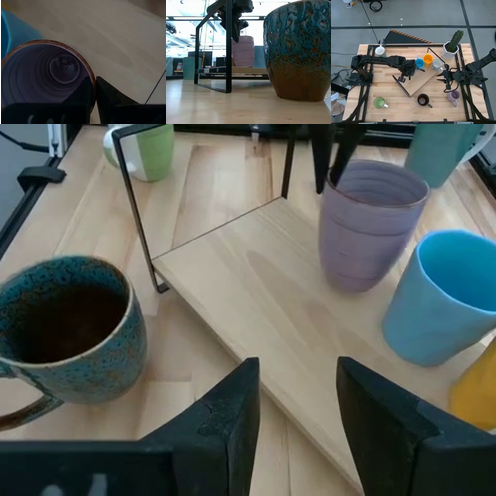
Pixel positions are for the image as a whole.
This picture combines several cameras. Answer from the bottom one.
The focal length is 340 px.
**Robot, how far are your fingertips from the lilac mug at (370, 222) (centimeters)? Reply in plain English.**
The gap between the jaw tips and the lilac mug at (370, 222) is about 19.6 cm.

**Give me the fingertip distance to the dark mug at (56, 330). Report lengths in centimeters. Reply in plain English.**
Measured from the fingertips, the dark mug at (56, 330) is 26.0 cm away.

